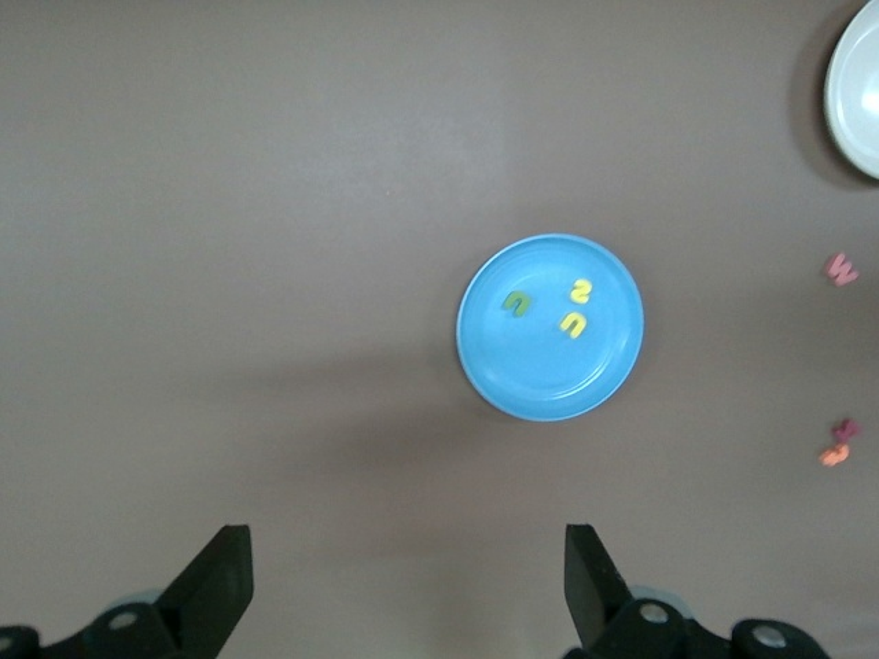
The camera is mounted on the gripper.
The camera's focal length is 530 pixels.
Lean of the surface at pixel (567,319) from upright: 86°
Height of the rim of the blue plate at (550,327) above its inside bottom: 1.8 cm
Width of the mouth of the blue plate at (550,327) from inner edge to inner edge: 18.7 cm
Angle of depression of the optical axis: 80°
